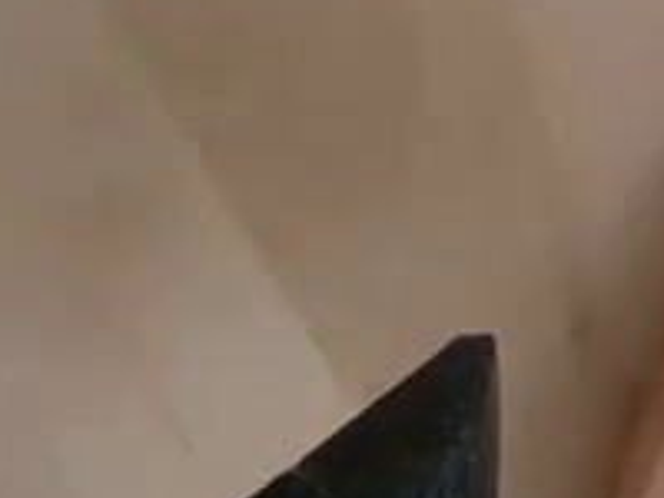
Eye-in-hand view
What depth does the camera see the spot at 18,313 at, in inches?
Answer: 5.5 inches
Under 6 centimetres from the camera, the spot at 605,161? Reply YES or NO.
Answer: NO
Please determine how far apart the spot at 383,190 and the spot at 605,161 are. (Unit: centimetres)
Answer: 3.2 centimetres
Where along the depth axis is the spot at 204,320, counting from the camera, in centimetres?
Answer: 14.4 centimetres
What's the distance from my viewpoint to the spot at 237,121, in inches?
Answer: 5.5 inches
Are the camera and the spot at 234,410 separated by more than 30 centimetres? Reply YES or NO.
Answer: NO
